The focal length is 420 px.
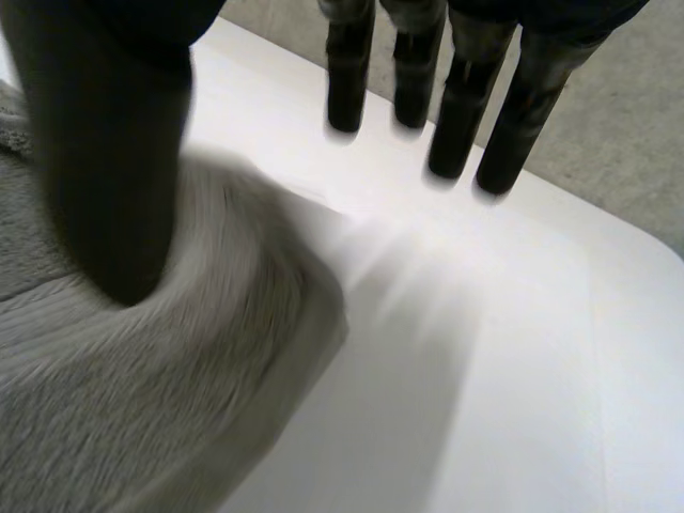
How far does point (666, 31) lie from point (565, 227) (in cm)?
23.7

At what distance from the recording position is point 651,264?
449 millimetres

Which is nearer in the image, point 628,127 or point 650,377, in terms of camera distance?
point 650,377

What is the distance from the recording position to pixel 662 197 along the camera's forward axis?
1.680ft

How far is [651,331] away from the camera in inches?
13.23

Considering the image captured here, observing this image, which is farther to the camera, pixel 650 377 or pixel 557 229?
pixel 557 229

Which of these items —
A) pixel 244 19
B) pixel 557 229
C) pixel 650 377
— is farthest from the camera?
pixel 244 19

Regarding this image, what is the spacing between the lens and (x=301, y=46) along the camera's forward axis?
2.095 feet

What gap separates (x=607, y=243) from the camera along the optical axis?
454mm

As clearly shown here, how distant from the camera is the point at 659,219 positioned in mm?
522

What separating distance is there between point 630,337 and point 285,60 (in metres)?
0.53

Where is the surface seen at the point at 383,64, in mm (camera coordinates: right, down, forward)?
(64, -268, 596)

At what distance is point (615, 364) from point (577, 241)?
17.8 cm

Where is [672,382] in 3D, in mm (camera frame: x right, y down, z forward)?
(235, 91, 294)

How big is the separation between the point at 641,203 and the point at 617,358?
32.6 cm

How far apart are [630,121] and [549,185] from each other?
0.365ft

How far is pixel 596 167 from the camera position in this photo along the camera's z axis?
20.88 inches

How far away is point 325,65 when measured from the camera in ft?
2.06

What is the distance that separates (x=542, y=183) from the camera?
0.55 metres

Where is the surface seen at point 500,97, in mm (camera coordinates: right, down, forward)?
(211, -201, 543)

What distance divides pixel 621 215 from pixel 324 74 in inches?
17.54

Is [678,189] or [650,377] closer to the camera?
[650,377]

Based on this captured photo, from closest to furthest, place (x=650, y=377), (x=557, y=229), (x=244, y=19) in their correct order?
1. (x=650, y=377)
2. (x=557, y=229)
3. (x=244, y=19)
